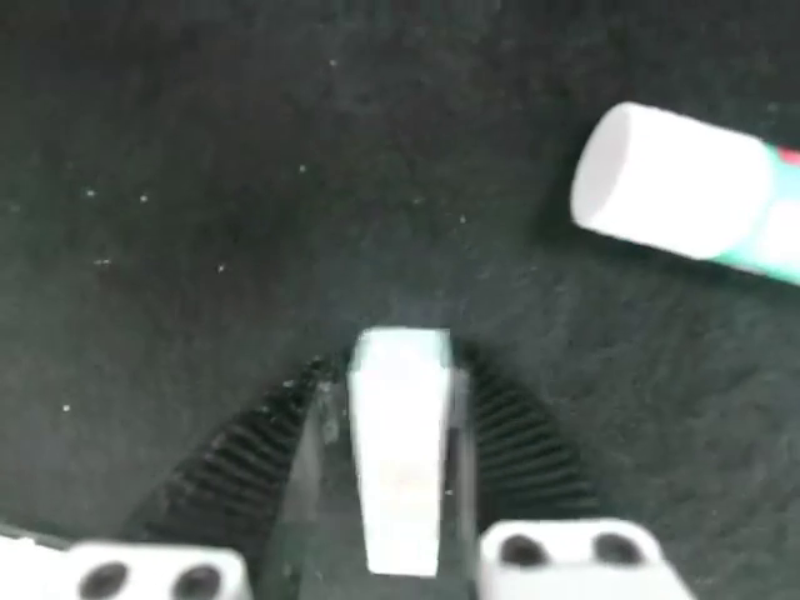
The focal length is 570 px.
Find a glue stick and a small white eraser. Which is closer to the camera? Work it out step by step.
Glue stick: at (670, 181), depth ≈ 8.9 cm
Small white eraser: at (384, 390), depth ≈ 11.1 cm
Depths: 8.9 < 11.1
Answer: glue stick
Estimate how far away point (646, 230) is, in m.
0.09
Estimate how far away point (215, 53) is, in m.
0.10
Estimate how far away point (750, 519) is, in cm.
14.5
